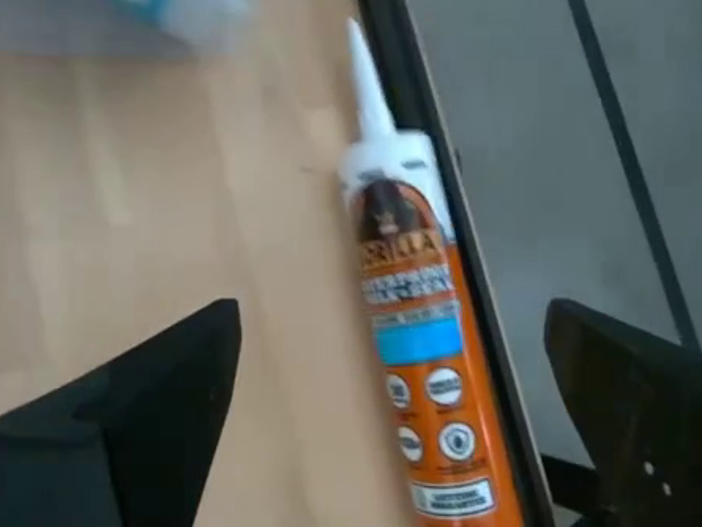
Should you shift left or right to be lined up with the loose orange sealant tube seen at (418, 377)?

right

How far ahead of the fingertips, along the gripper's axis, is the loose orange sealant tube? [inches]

3.9

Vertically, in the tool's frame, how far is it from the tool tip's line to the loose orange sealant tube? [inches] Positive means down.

+3.2

